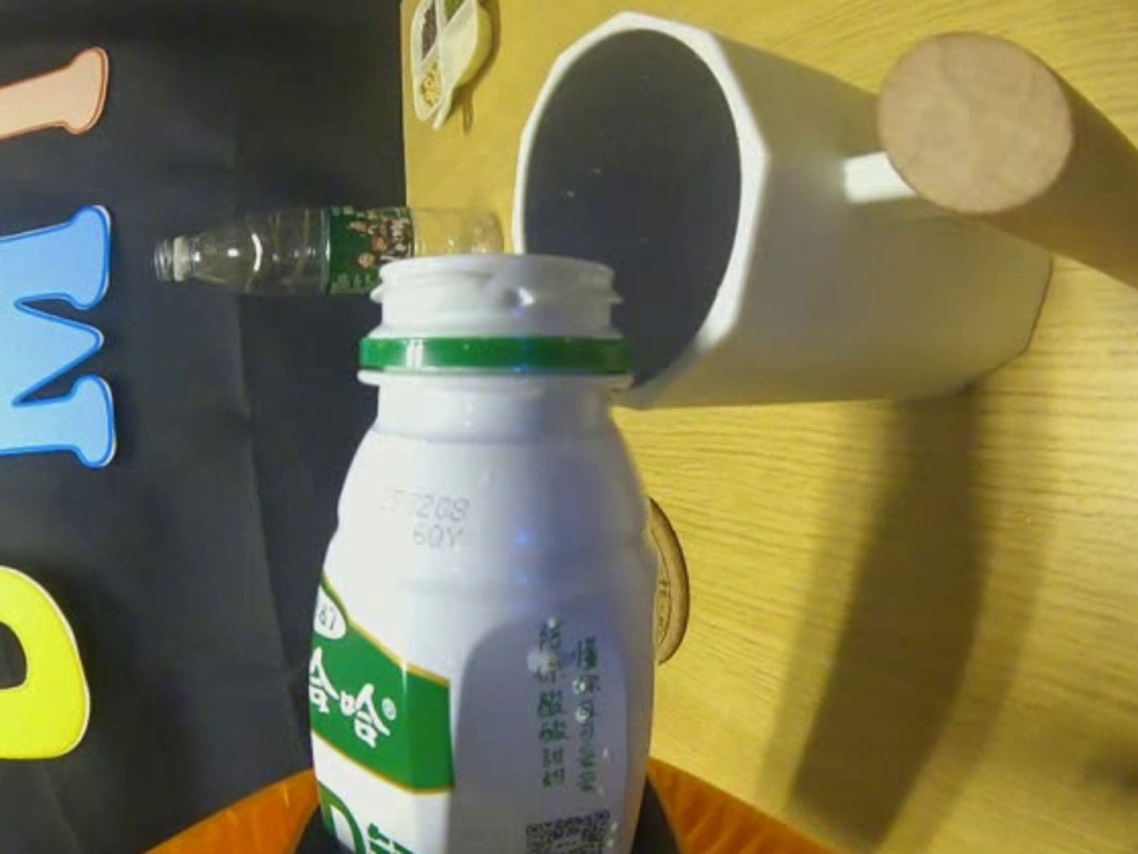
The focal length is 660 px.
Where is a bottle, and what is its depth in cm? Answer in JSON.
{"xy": [482, 661], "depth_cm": 8.0}
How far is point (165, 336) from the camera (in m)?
0.66
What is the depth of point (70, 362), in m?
0.62
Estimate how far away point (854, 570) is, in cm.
19.1
